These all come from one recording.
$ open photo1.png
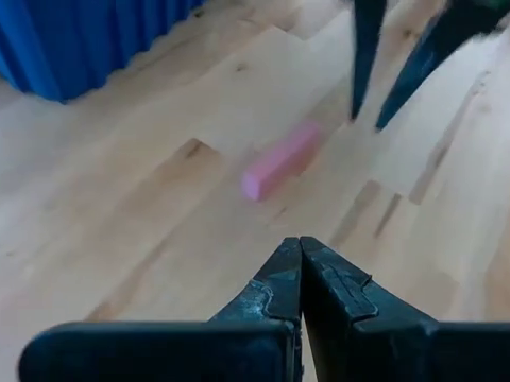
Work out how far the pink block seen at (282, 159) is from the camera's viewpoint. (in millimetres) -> 269
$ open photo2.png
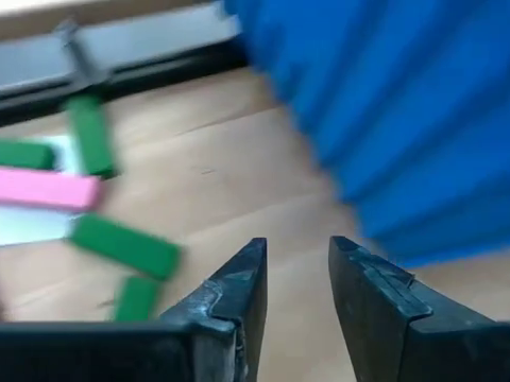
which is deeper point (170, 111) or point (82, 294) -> point (170, 111)
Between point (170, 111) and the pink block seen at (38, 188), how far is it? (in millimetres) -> 117
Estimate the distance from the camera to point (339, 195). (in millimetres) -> 274
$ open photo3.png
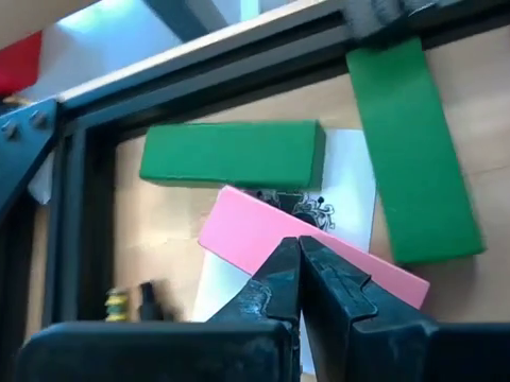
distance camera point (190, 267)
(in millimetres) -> 138
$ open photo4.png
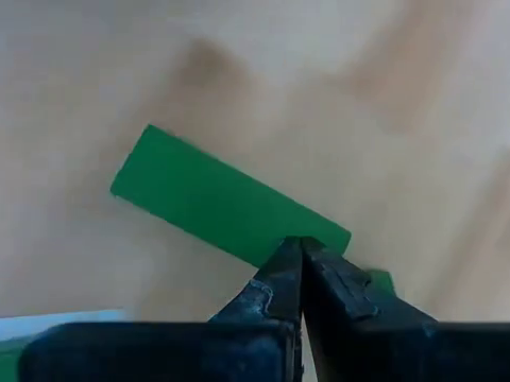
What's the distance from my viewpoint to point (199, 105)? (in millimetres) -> 120
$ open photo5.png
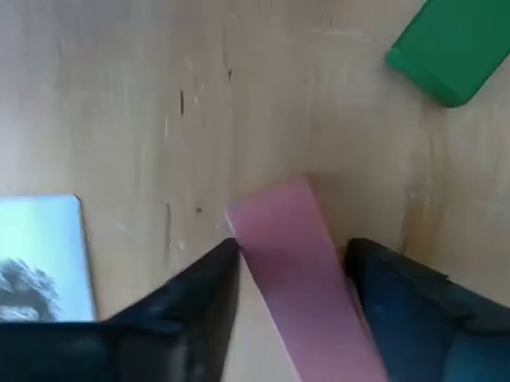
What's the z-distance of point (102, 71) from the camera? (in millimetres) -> 99
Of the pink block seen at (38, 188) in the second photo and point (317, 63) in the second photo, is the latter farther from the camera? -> no
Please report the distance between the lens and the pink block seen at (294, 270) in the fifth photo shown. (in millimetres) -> 88
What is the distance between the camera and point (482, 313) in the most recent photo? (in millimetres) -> 58
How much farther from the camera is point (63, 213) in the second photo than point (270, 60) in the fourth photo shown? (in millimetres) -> 129
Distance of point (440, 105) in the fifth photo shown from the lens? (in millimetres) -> 85
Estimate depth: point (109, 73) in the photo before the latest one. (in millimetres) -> 116
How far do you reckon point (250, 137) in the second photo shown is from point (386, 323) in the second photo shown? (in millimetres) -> 241
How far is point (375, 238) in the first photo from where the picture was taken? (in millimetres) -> 238
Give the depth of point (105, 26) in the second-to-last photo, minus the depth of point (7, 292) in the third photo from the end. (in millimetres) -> -46
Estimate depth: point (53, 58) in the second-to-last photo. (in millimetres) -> 113
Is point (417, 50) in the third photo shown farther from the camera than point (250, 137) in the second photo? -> no
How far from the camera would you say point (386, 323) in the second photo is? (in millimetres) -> 66
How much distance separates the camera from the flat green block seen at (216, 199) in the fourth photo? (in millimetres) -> 120
